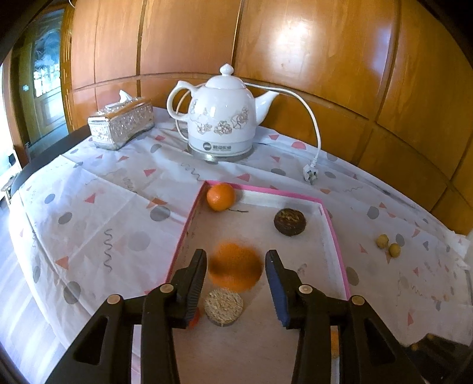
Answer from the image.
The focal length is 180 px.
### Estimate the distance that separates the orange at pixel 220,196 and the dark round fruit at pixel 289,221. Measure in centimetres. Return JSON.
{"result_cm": 9.6}

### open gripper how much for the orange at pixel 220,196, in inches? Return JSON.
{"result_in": 1.5}

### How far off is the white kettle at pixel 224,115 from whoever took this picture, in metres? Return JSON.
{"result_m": 0.301}

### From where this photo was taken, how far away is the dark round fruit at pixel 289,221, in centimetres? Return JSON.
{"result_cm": 22.9}

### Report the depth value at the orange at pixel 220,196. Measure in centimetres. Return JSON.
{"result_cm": 23.7}

